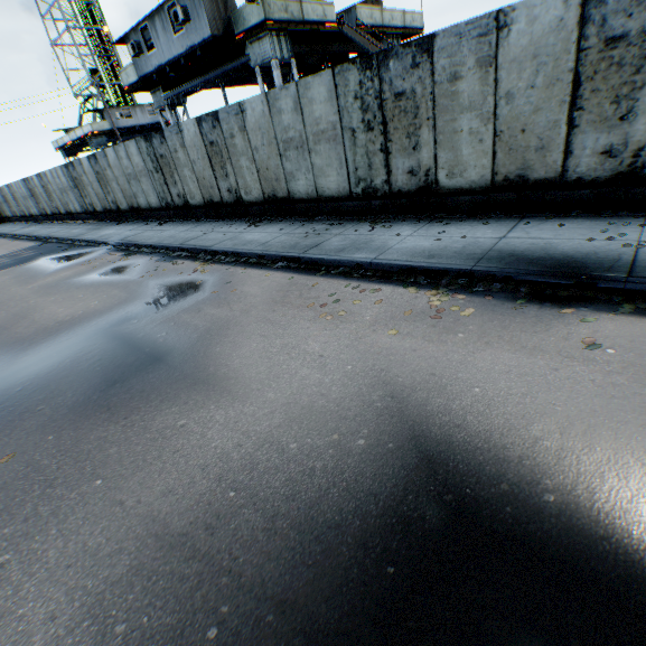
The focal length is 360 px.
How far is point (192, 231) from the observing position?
521 inches

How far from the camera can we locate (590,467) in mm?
2594

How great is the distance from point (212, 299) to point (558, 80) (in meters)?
7.26

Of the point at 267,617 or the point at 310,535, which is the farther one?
the point at 310,535

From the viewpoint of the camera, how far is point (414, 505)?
259 centimetres

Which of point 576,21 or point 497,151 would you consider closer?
point 576,21

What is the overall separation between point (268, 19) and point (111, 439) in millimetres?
16974

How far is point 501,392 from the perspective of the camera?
3433 mm

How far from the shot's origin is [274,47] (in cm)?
1523

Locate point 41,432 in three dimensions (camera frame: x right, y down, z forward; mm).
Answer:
(-3410, 1335, 4296)

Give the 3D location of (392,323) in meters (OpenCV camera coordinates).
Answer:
(0.97, 0.01, 4.99)

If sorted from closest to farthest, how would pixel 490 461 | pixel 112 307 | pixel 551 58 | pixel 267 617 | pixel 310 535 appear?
pixel 267 617
pixel 310 535
pixel 490 461
pixel 551 58
pixel 112 307

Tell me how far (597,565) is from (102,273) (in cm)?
1255

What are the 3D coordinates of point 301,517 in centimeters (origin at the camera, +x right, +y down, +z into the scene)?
(-16, 149, 268)

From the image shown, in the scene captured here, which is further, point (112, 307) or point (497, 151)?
point (112, 307)

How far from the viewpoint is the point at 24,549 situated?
2896 mm

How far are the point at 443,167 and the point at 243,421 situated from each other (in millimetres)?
7138

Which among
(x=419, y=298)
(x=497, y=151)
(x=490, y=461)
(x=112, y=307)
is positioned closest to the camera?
(x=490, y=461)

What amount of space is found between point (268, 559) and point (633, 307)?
4.78 metres

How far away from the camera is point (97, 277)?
10.7 meters

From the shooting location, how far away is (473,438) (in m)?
3.02

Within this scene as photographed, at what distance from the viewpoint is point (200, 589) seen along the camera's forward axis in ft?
7.72

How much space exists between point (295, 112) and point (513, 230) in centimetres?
661
